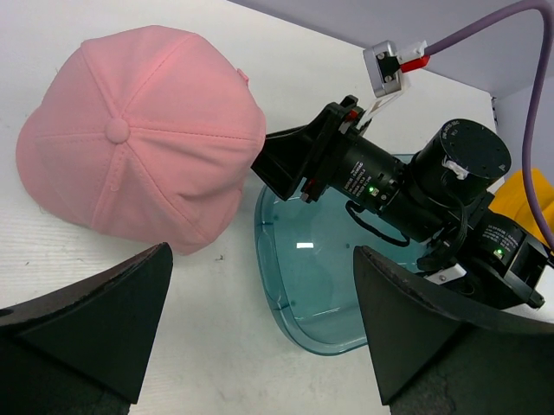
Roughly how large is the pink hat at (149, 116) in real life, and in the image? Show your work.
Physical size ≈ 15.8 cm
Opposite edges: (104, 233), (184, 31)
Size in the image = √((184 − 104)² + (233 − 31)²) = 217 px
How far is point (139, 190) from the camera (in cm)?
22.5
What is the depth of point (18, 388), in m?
0.06
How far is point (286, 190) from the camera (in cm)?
33.3
